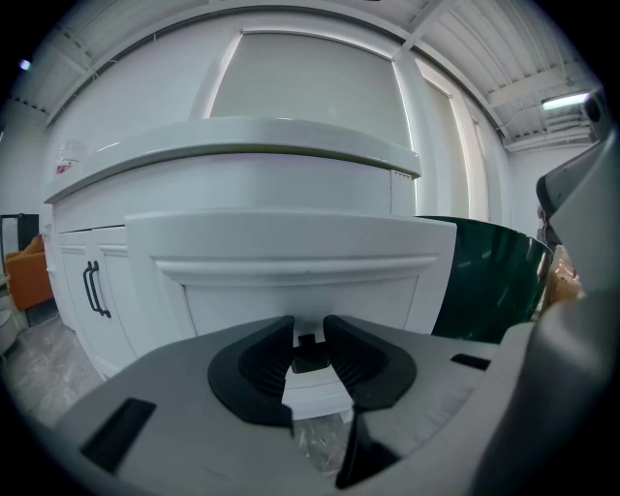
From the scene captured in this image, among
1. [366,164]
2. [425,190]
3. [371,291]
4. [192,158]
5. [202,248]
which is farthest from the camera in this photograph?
[425,190]

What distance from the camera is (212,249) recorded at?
0.260 feet

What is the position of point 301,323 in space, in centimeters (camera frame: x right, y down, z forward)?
(-0.6, 5.8, 10.3)

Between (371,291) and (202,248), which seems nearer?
(202,248)

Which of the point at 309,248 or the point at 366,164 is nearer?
the point at 309,248

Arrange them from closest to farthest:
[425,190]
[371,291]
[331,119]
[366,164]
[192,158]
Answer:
[371,291] < [192,158] < [366,164] < [331,119] < [425,190]

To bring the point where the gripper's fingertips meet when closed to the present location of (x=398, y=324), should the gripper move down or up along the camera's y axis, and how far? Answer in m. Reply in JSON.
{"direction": "down", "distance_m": 0.024}

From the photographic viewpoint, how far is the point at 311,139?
0.563ft

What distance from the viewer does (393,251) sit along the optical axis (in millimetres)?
103

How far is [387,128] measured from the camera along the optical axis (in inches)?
33.63

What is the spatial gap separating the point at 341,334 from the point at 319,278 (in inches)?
1.52

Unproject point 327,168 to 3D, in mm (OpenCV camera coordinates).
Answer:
(25, -112, 191)

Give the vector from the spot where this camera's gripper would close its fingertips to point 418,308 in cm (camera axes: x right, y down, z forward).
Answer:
(10.7, 1.2, 1.7)

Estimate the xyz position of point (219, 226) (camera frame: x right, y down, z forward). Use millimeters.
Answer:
(-53, -12, 78)

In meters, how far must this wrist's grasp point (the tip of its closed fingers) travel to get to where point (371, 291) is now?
0.04

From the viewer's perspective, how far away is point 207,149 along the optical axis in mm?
151

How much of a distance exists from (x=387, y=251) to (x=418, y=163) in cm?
25.1

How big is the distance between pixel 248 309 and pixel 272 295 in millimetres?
21

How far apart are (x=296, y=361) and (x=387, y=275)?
9.7 centimetres

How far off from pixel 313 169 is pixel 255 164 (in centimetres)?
7.9

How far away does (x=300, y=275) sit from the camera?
0.10 metres

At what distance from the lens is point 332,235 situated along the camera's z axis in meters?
0.09

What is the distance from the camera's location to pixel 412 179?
9.11 inches

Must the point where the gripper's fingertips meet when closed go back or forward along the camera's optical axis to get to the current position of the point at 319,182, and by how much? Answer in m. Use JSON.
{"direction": "forward", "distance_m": 0.082}

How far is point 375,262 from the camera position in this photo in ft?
0.33

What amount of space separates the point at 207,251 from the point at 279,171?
14.6 centimetres

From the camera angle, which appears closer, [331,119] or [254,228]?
[254,228]
